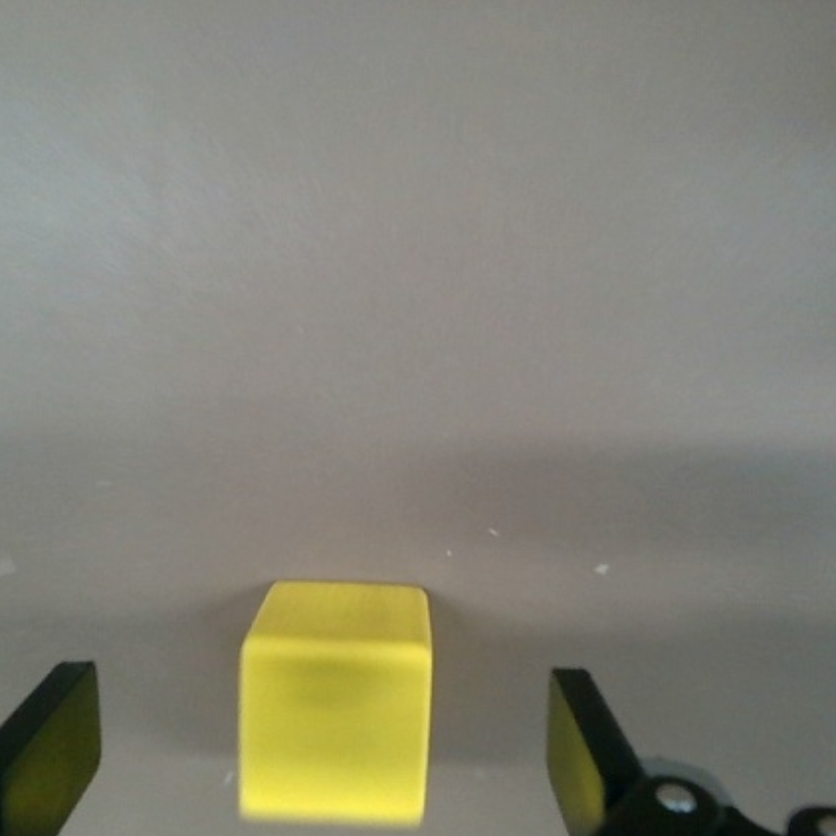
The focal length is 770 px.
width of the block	5.0 centimeters
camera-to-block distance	19.7 centimeters
